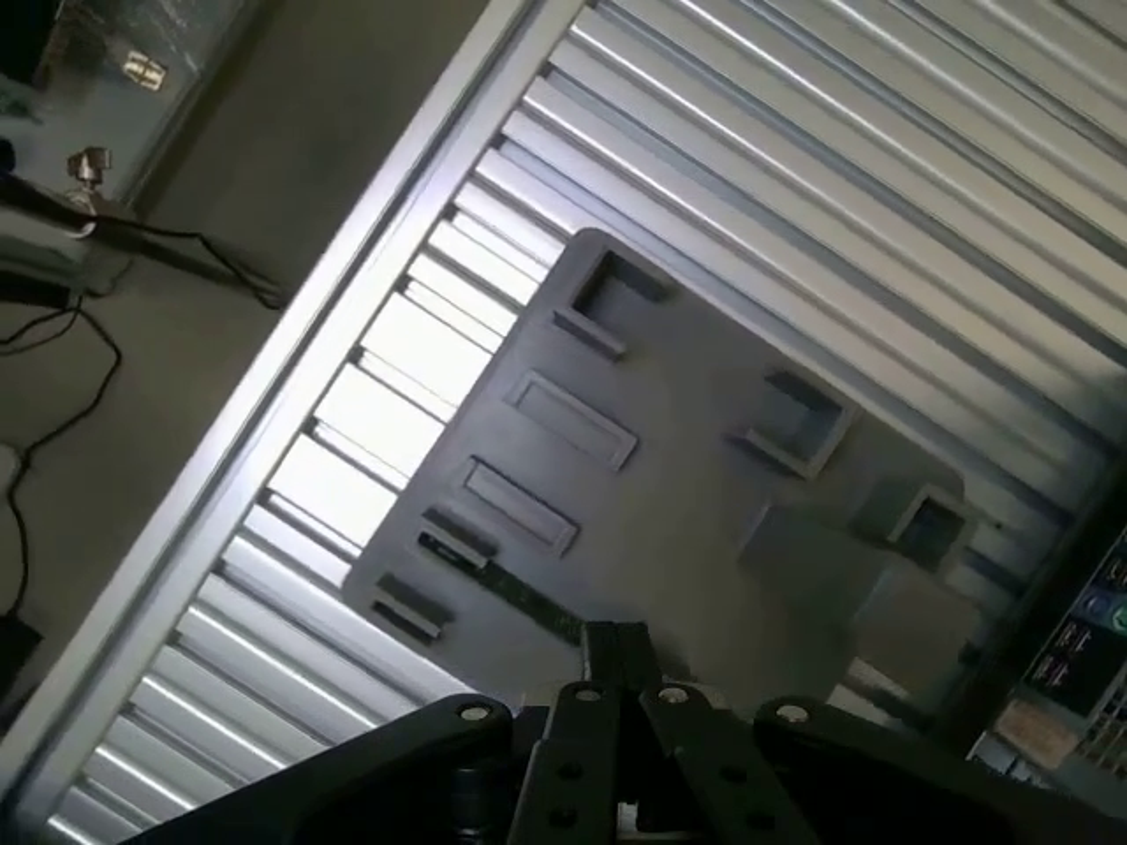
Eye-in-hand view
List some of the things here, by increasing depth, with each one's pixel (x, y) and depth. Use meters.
1. black electronic device: [714, 752]; 0.089 m
2. black electronic device: [1083, 661]; 0.287 m
3. gray plastic tray: [620, 455]; 0.308 m

